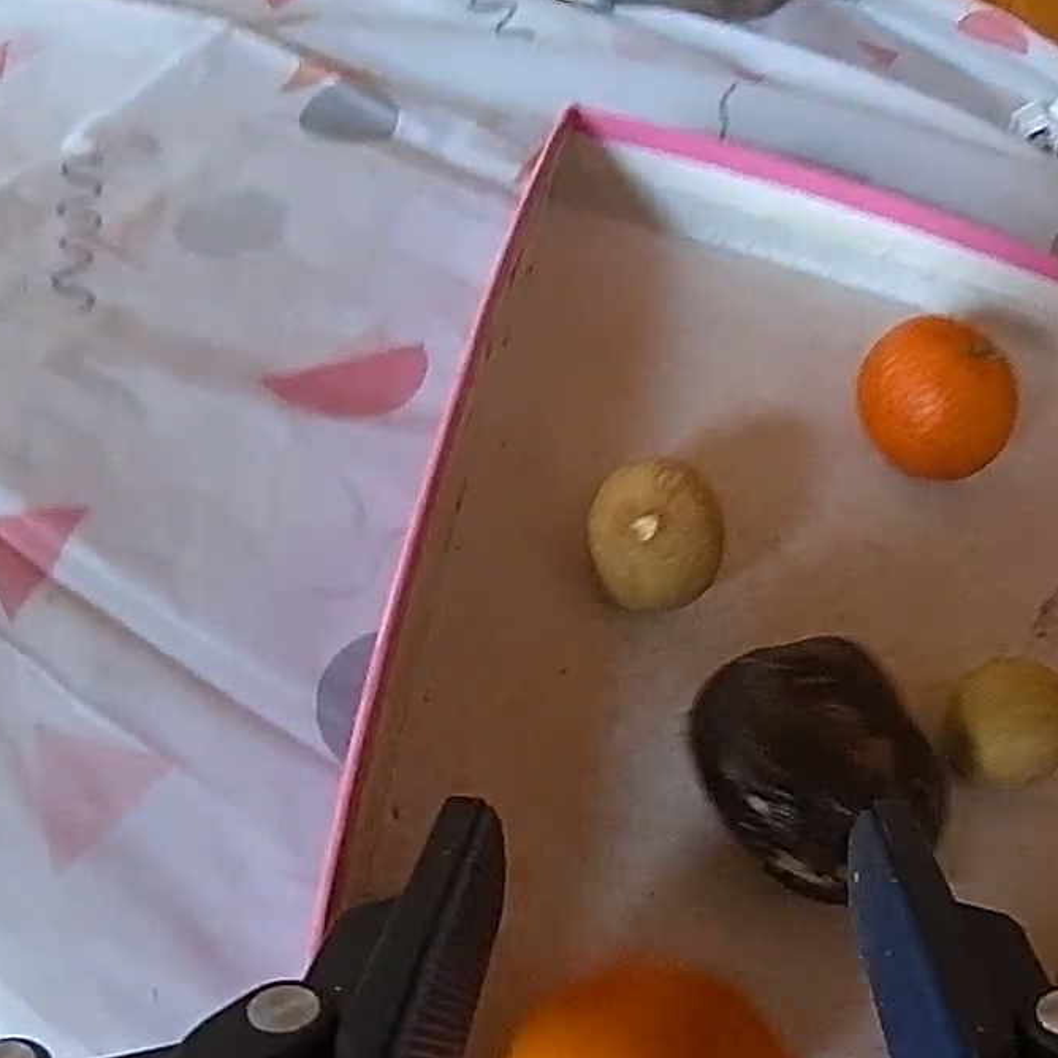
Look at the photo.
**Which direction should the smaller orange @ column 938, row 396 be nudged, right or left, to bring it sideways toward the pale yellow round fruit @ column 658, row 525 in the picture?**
left

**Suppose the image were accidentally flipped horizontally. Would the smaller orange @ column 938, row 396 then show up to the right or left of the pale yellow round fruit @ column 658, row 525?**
left

